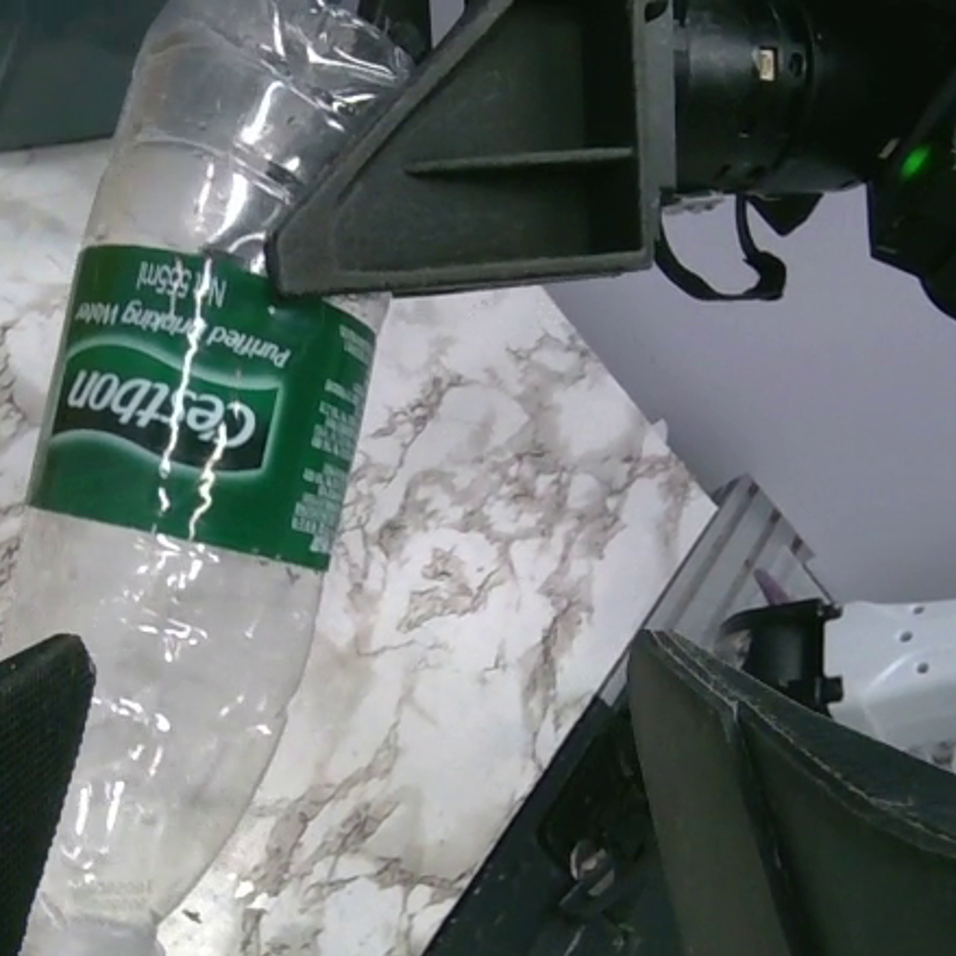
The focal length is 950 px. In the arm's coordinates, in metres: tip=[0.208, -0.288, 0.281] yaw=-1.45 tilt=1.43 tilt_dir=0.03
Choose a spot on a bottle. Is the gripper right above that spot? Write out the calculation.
Bottle: pixel (212, 371)
Where the gripper would land: (212, 745)
Offset right in the image ≈ -0.023 m
Offset up in the image ≈ 0.061 m
Image right, in the arm's axes = (cos(yaw), sin(yaw)) = (cos(-1.45), sin(-1.45)) = (0.121, -0.993)
Image up, in the arm's axes = (-sin(yaw), cos(yaw)) = (0.993, 0.121)
Move = offset right * image right + offset up * image up = -0.023 * (0.121, -0.993) + 0.061 * (0.993, 0.121) = (0.058, 0.030) m
Goal = tip + move = (0.208, -0.288) + (0.058, 0.030) = (0.266, -0.258) m
Distance to move = sqrt(0.058^2 + 0.030^2) = 0.065 m
Lined up (within 0.02 m)? 0.065 >= 0.02, so no
